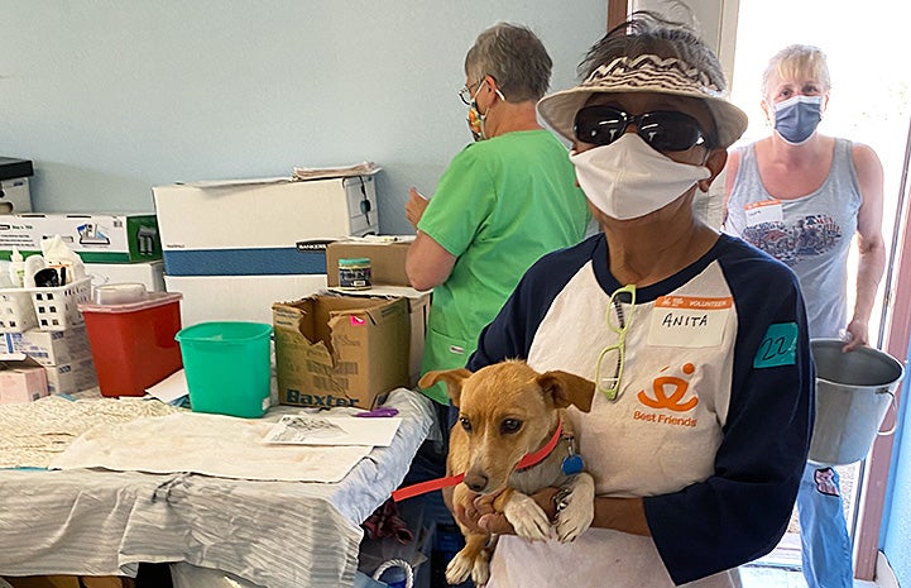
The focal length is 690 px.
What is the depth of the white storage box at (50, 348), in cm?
178.6
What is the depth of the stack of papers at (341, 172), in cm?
218.0
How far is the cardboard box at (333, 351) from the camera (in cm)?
168.9
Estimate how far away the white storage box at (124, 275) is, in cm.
224.6
